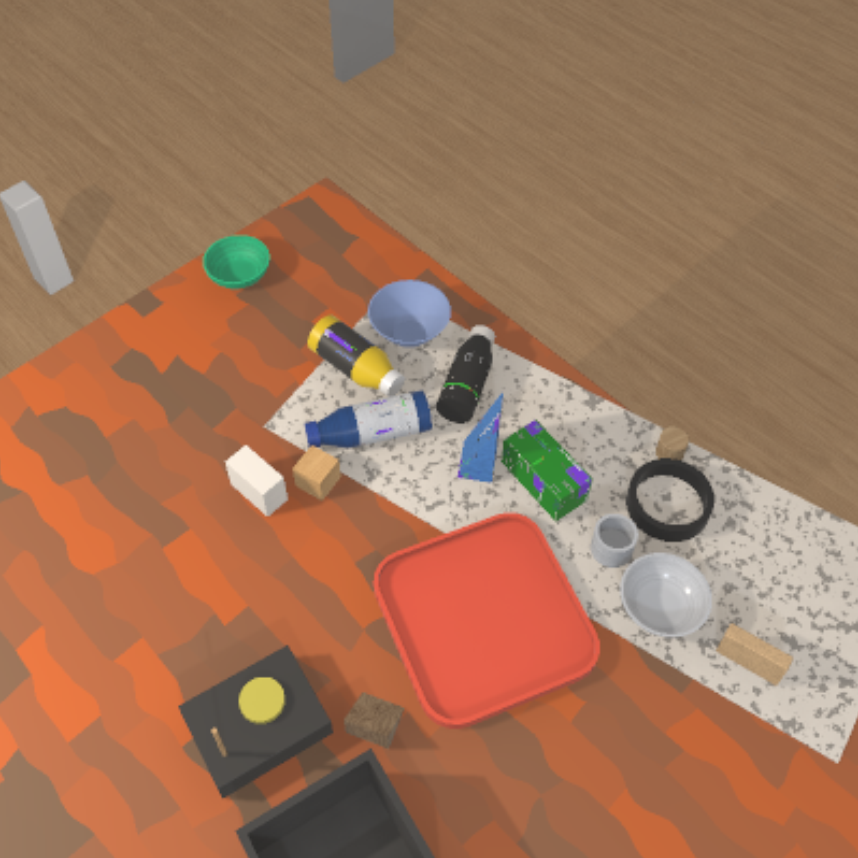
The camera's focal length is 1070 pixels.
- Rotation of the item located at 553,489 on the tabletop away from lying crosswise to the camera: 54 degrees
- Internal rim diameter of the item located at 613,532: 37 millimetres
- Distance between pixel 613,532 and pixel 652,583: 68 millimetres
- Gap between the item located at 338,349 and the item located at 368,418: 9 millimetres
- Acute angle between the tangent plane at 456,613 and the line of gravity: 90 degrees
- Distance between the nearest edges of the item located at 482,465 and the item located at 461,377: 20 millimetres
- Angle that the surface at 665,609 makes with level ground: 0 degrees
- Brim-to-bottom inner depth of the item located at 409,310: 43 millimetres
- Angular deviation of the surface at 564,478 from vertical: 89 degrees
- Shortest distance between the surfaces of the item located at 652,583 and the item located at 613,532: 11 millimetres
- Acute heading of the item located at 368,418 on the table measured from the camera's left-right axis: 15 degrees
